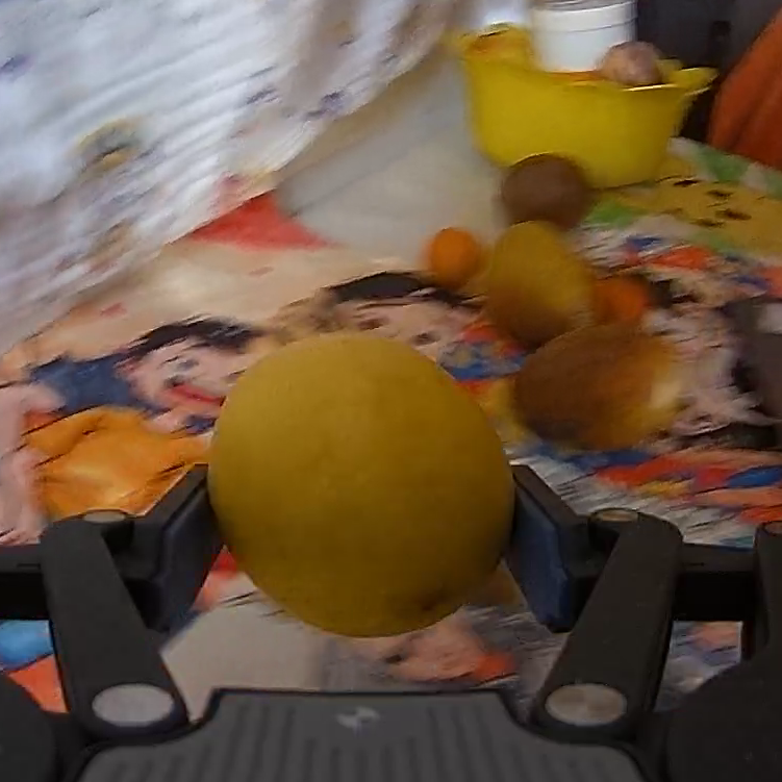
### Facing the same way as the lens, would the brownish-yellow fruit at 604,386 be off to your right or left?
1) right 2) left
1

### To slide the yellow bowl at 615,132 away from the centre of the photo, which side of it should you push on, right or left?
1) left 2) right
1

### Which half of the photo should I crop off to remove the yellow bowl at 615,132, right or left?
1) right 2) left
1

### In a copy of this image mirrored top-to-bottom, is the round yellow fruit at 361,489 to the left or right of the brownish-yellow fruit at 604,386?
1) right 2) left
2

